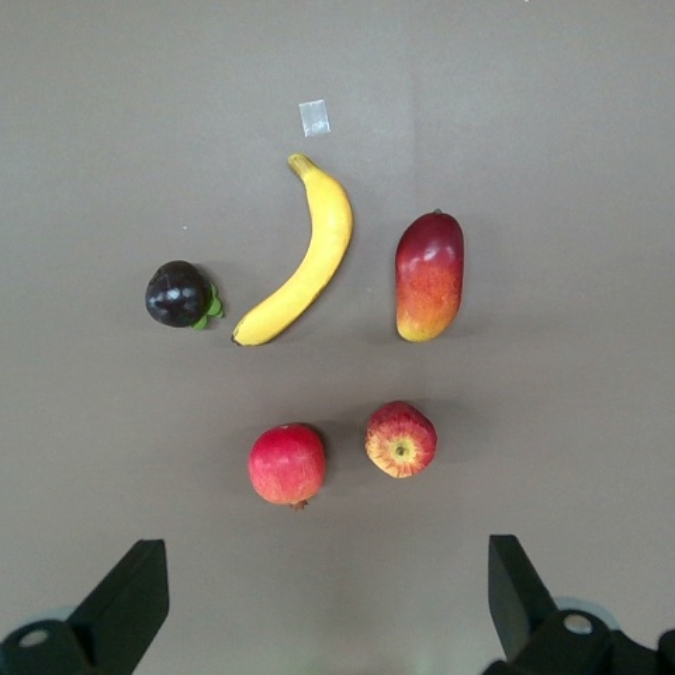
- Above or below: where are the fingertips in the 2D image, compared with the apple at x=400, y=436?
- Below.
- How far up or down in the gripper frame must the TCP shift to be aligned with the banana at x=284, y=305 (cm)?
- 6.7 cm up.
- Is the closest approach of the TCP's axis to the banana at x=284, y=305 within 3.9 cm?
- Nope.
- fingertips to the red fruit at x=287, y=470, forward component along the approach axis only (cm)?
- 35.1 cm.
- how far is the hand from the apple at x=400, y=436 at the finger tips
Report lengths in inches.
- 14.0 in.
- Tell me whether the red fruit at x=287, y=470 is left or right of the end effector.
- Left.
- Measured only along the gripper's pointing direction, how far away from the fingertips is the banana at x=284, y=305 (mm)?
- 354 mm.
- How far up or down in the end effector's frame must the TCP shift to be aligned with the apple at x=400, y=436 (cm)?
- 5.6 cm down.
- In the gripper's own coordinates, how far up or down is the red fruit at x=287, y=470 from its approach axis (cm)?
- 9.0 cm down.
